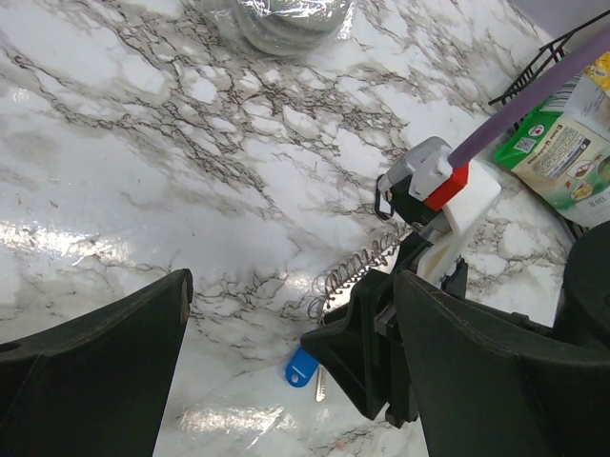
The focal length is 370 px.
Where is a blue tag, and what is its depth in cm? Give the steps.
Pixel: (301, 367)
Opposite edges: (290, 362), (311, 376)
Apparent size = √((311 - 290)² + (376 - 362)²) = 25 px
Physical size ≈ 2.1 cm
Depth = focal length × physical size / apparent size = 370 × 2.1 / 25 = 31.1 cm
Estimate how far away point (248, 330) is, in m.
0.293
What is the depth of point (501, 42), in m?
0.535
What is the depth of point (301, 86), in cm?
35.0
